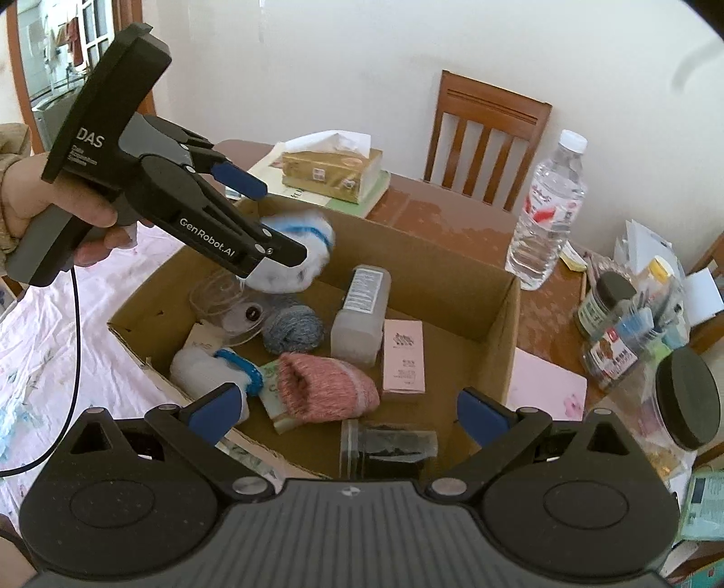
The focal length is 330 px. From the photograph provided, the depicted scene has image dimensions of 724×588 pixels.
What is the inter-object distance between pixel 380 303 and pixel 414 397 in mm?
96

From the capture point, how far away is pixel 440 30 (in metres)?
0.808

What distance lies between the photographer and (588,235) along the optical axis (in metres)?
1.046

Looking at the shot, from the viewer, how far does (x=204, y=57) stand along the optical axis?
122.0cm

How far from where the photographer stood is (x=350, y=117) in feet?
3.968

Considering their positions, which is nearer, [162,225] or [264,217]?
[162,225]

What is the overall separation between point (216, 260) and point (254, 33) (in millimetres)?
1518

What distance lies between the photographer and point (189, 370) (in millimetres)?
250

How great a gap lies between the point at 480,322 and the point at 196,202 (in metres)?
0.285

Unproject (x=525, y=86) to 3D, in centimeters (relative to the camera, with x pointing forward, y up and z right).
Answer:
(81.8, 74.0, 57.6)

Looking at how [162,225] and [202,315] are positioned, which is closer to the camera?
[162,225]

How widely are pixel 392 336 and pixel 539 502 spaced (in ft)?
0.904

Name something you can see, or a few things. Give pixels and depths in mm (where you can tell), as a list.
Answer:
- clear container (389, 446)
- pink knitted sock (326, 391): 253 mm
- blue band (253, 375)

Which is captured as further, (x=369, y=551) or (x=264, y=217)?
(x=264, y=217)

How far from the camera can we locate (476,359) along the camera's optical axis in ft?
1.112

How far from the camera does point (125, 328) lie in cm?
23.4

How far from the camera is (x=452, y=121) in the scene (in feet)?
3.300

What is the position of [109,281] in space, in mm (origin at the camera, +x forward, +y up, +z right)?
(382, 40, -336)
